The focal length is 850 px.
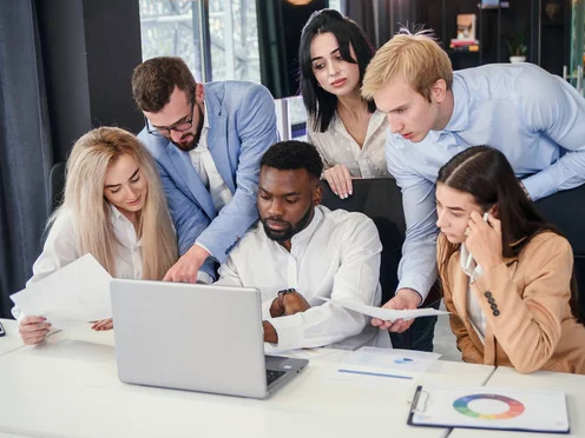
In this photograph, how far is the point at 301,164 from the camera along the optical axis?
2429mm

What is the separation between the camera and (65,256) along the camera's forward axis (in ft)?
8.12

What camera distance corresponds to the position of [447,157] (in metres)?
2.41

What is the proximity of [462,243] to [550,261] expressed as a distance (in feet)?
0.71

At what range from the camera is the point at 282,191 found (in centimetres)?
239

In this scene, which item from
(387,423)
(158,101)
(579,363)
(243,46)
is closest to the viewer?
(387,423)

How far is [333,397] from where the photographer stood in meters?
1.73

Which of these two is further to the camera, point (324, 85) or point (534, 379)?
point (324, 85)

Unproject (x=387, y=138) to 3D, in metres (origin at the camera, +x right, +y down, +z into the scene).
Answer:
(0.30, -0.25, 2.65)

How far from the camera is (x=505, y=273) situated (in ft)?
6.07

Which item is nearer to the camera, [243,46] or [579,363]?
[579,363]

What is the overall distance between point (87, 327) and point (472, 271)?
1060mm

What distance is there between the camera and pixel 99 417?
66.7 inches

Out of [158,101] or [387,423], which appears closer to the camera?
[387,423]

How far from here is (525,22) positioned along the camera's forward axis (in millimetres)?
8734

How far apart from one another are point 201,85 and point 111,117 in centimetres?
91

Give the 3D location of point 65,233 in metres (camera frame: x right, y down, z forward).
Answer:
(-0.66, 0.04, 2.48)

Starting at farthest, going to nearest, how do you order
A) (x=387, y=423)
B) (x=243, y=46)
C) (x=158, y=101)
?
(x=243, y=46) → (x=158, y=101) → (x=387, y=423)

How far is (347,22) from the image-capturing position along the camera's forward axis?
2826 millimetres

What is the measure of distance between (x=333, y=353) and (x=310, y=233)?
0.52 metres

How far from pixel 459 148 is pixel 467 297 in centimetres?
50

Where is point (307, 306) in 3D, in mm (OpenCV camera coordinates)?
(39, 232, 2240)

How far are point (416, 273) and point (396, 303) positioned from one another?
14 cm
